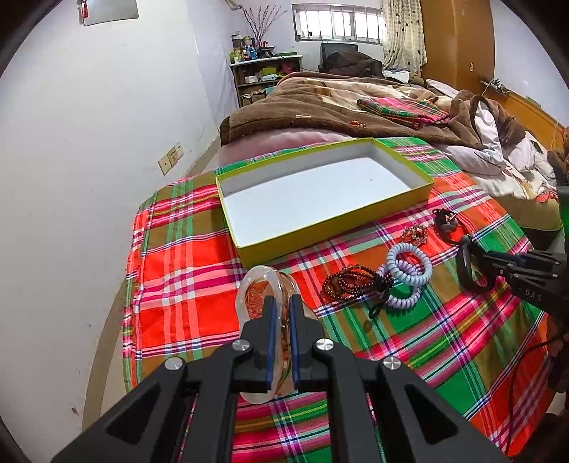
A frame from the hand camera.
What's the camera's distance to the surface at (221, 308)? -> 19.4 cm
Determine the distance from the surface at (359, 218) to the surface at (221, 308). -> 17.3 cm
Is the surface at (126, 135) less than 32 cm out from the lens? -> No
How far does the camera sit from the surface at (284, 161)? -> 31.8 cm
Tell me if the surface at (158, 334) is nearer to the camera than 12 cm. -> No
